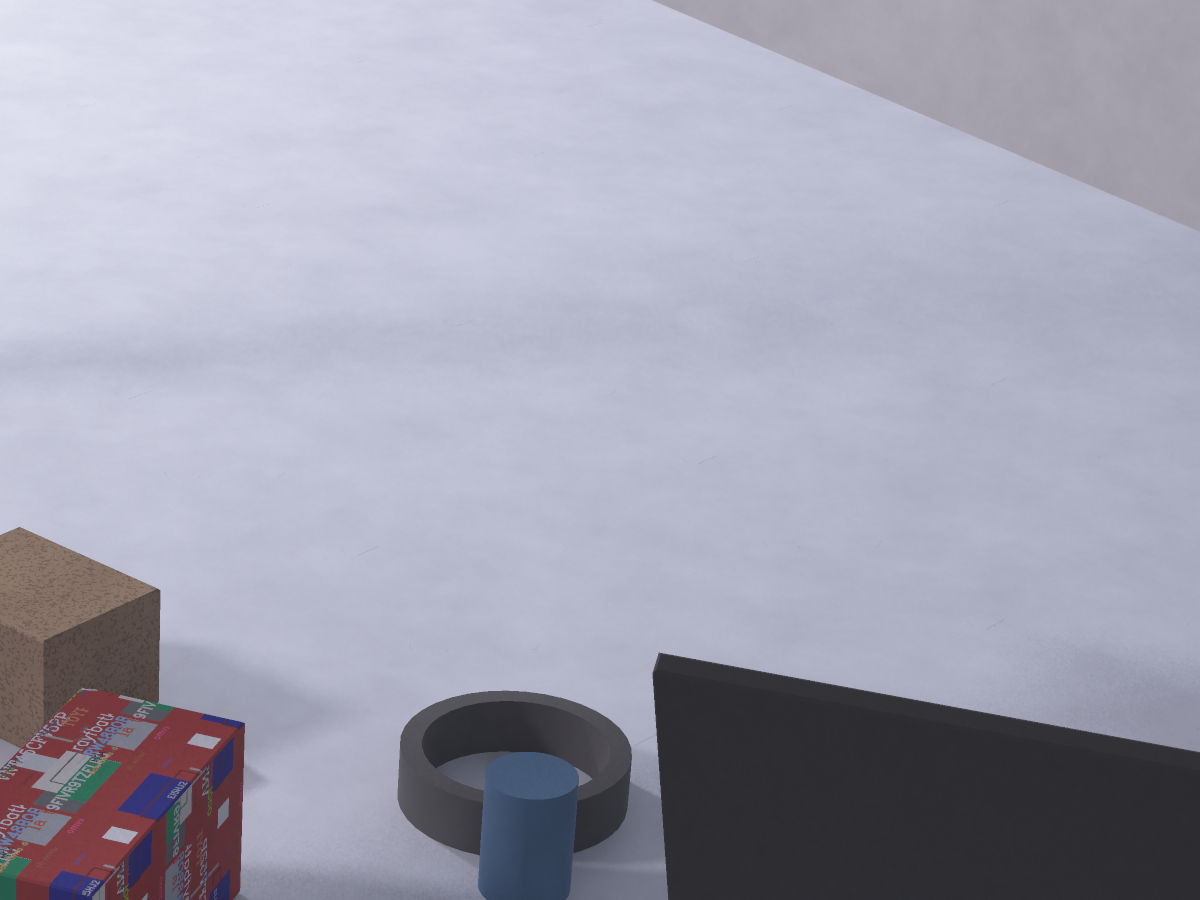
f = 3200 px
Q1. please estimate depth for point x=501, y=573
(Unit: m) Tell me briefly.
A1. It's about 1.48m away.

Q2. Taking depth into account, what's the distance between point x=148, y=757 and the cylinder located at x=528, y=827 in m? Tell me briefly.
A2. My estimate is 0.15m.

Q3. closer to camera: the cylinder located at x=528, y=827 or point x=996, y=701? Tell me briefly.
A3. The nearer one is the cylinder located at x=528, y=827.

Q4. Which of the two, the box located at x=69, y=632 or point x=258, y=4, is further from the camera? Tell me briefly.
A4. Point x=258, y=4 is the more distant one.

